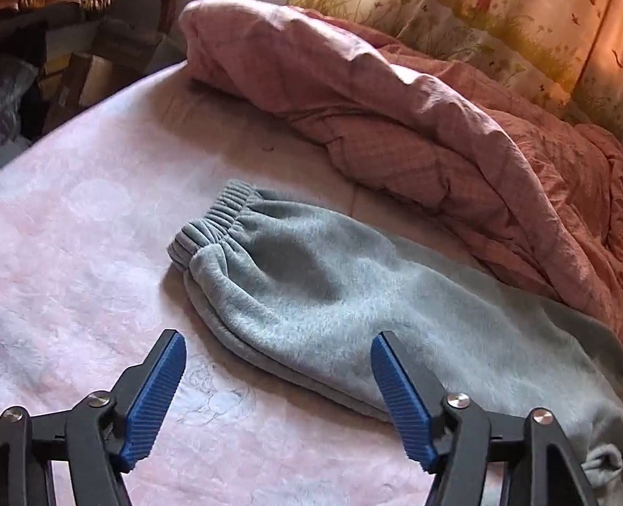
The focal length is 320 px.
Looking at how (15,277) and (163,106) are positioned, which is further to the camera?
(163,106)

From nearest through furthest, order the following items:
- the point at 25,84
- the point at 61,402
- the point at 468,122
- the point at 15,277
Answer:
the point at 61,402 < the point at 15,277 < the point at 468,122 < the point at 25,84

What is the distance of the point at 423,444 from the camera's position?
0.224ft

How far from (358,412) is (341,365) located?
0.132ft

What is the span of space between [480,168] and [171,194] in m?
0.353

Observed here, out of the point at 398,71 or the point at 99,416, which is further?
the point at 398,71

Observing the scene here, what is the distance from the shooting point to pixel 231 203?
25.7cm

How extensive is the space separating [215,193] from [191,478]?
0.798 feet

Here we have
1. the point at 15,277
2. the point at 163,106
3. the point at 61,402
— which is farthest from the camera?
the point at 163,106

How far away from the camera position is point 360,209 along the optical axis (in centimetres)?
35.8

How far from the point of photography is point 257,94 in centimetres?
40.5

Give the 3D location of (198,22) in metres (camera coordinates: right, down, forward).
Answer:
(-0.146, -0.319, 0.339)

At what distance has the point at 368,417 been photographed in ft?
0.651

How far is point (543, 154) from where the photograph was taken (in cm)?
46.1

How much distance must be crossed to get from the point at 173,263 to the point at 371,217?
21.9cm

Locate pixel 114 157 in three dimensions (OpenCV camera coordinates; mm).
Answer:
(-202, -100, 279)

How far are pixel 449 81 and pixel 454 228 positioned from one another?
465 mm

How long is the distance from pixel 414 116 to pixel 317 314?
0.269 meters

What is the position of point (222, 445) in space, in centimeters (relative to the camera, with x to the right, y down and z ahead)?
(-4.8, 11.0, 15.5)

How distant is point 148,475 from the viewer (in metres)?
0.126

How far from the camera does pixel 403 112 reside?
1.148 ft

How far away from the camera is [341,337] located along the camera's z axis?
0.674 ft

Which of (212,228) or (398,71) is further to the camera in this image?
(398,71)
